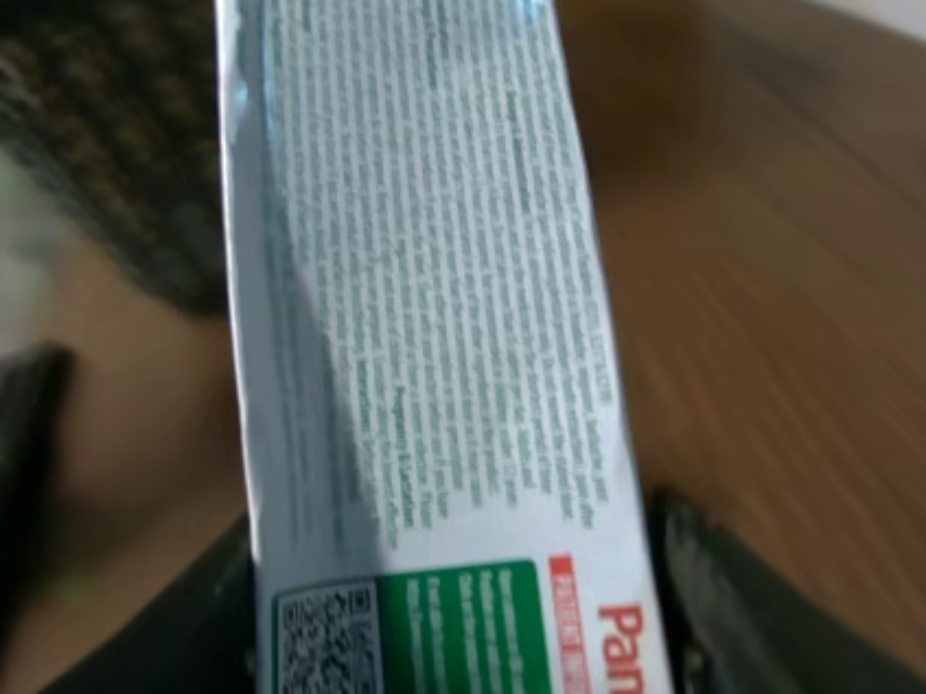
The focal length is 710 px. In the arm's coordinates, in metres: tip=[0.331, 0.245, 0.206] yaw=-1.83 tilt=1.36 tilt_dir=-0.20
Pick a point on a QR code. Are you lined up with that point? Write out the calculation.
QR code: at (329, 642)
Where the gripper would land, going straight down: (449, 558)
Gap right in the picture ≈ -0.009 m
Gap up in the picture ≈ -0.017 m
Picture right, in the arm's axes = (cos(yaw), sin(yaw)) = (cos(-1.83), sin(-1.83)) = (-0.256, -0.967)
Picture up, in the arm's axes = (-sin(yaw), cos(yaw)) = (0.967, -0.256)
Move = gap right · picture right + gap up · picture up = -0.009 · (-0.256, -0.967) + (-0.017) · (0.967, -0.256) = (-0.014, 0.013) m
Goal = tip + move = (0.331, 0.245) + (-0.014, 0.013) = (0.317, 0.258) m
Length of the move = √((-0.014)² + 0.013²) = 0.019 m
Lined up (within 0.02 m)? 0.019 < 0.02, so yes
